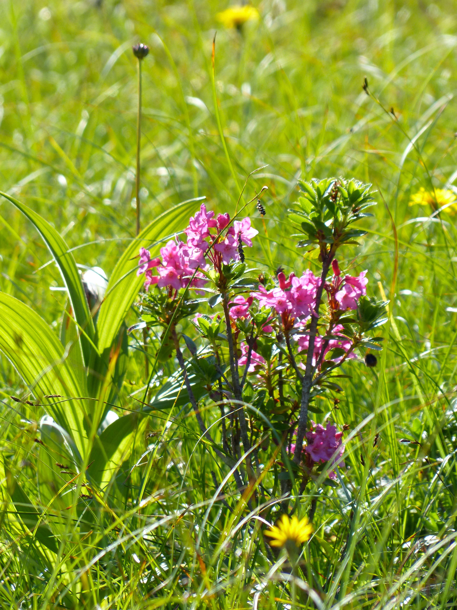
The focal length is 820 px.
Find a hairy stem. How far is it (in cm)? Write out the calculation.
Position in the image: (310, 365)
Opposite edges: (295, 462), (330, 250)
Size in pixels = sqrt((330 - 295)^2 + (462 - 250)^2) = 215 px
Physical size: about 16.1 cm
Depth = focal length * physical size / size in pixels = 820 * 16.1 / 215 = 61.4 cm
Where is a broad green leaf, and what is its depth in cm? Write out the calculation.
Position in the image: (128, 268)
Opposite edges: (98, 346), (199, 197)
Size in pixels = sqrt((199 - 98)^2 + (346 - 197)^2) = 180 px
Physical size: about 16.0 cm
Depth = focal length * physical size / size in pixels = 820 * 16.0 / 180 = 72.9 cm
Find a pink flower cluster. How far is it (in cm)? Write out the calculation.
Position in the image: (194, 251)
Opposite edges: (145, 280), (250, 219)
Size in pixels = sqrt((250 - 145)^2 + (280 - 219)^2) = 121 px
Physical size: about 9.2 cm
Depth = focal length * physical size / size in pixels = 820 * 9.2 / 121 = 62.3 cm
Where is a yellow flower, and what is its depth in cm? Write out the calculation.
Position in the image: (289, 531)
Opposite edges: (265, 535), (312, 526)
Size in pixels = sqrt((312 - 265)^2 + (535 - 526)^2) = 48 px
Physical size: about 3.0 cm
Depth = focal length * physical size / size in pixels = 820 * 3.0 / 48 = 51.2 cm
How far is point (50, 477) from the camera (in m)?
0.678
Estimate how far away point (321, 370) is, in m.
0.634
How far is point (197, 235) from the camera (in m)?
0.604
